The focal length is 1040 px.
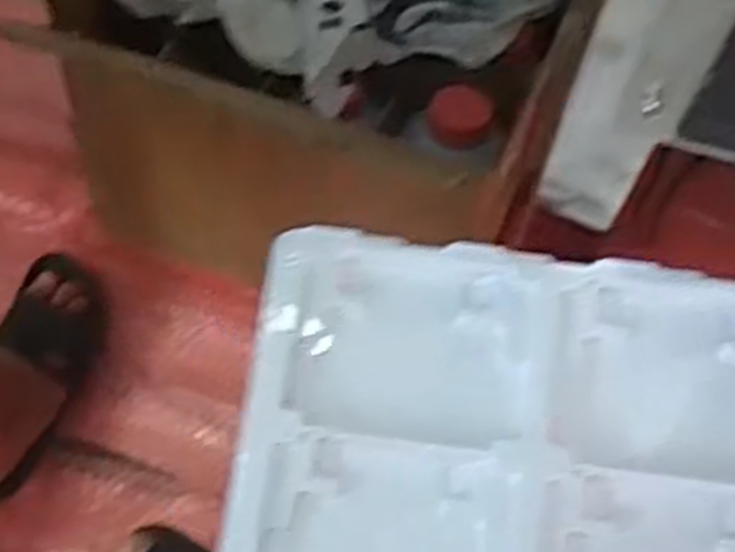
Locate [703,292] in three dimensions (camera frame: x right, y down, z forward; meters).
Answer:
(0.168, 0.010, 0.550)

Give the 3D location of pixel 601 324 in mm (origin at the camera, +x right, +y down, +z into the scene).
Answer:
(116, 26, 539)

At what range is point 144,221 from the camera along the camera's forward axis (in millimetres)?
992

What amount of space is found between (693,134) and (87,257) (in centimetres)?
76.1

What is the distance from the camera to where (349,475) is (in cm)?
50.2

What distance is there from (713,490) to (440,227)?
14.97 inches

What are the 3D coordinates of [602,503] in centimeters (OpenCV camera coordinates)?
(11.2, 11.0, 50.5)

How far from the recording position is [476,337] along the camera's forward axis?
1.792 ft

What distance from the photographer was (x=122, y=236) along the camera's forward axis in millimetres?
1016

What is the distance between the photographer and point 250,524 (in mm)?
482

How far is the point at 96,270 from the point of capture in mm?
1077

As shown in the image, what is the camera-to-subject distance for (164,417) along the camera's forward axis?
100.6 centimetres

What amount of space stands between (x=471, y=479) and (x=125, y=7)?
1.861 feet

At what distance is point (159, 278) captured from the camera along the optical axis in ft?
3.46

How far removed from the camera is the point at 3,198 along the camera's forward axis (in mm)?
1095

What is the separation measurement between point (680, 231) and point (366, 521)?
68.8 centimetres

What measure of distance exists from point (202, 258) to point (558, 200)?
0.51 metres
